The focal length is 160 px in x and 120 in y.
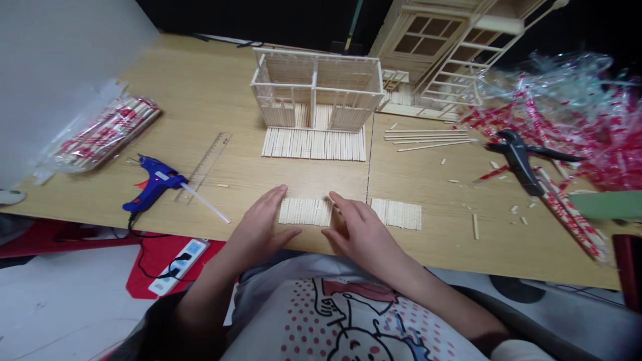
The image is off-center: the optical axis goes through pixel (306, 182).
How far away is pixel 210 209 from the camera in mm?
287

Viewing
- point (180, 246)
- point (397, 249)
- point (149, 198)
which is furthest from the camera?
point (180, 246)

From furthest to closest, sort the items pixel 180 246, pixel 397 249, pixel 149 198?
pixel 180 246 → pixel 149 198 → pixel 397 249

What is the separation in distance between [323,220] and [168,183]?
0.945ft

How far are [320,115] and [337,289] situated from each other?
0.413m

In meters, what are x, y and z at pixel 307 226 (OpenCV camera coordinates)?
(0.002, 0.104, 0.282)

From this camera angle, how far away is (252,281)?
0.345 meters

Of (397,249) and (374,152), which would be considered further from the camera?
(374,152)

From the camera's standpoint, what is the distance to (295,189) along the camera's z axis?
1.000ft

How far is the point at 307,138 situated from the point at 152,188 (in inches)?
12.18

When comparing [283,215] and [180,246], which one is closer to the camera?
[283,215]

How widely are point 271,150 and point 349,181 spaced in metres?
0.179

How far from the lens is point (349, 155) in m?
0.329

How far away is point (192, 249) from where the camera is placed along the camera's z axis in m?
0.479

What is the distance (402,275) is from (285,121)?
14.71 inches

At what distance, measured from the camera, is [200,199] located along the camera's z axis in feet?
0.951

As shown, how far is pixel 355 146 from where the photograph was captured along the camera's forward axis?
33.4cm

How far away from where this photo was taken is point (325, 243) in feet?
0.903

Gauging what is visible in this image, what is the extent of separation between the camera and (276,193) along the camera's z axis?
248 mm

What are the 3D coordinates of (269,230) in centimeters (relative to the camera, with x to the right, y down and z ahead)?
(-5.2, 9.1, 22.5)

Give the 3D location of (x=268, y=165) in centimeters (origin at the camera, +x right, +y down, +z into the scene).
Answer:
(-7.7, -4.6, 31.9)

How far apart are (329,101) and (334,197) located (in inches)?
11.28
